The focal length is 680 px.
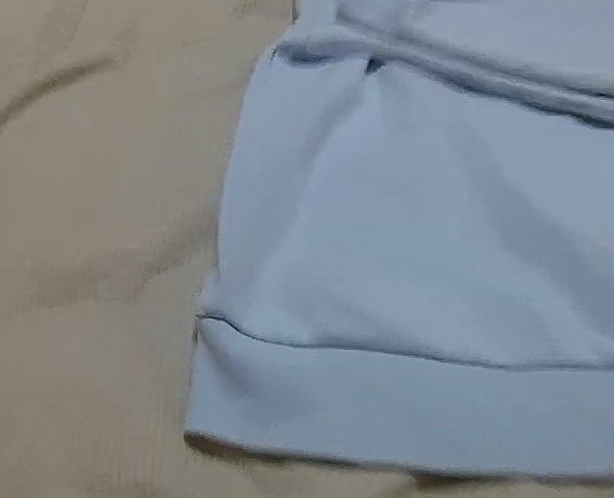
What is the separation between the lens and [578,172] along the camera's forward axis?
0.356m

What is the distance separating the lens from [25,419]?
0.926 feet

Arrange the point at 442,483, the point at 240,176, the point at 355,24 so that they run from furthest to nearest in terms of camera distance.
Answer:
1. the point at 355,24
2. the point at 240,176
3. the point at 442,483

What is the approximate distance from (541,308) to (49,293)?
235 millimetres

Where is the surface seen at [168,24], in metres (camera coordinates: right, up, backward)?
(-0.089, 0.148, -0.424)

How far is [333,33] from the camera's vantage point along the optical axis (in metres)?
0.409

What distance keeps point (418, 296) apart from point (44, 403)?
0.176 metres

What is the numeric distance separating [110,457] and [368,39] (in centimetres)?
28.5

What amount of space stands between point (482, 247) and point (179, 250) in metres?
0.146

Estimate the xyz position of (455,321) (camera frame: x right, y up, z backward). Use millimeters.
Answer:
(66, -31, -297)

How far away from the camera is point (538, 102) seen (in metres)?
0.405

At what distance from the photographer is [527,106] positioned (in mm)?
404

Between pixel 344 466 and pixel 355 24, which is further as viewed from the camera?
pixel 355 24

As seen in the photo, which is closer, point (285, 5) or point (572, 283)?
point (572, 283)

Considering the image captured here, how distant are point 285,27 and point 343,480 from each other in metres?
0.284

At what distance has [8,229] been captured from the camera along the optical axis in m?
0.337

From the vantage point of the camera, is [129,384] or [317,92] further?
[317,92]

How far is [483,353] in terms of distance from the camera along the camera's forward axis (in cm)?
29.0

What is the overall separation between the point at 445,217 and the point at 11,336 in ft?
0.716

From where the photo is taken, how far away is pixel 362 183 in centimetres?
34.0

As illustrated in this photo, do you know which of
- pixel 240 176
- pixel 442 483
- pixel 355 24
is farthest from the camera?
pixel 355 24

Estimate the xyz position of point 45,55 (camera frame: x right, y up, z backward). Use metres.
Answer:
(-0.167, 0.129, -0.407)

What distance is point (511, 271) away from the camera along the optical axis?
12.36 inches
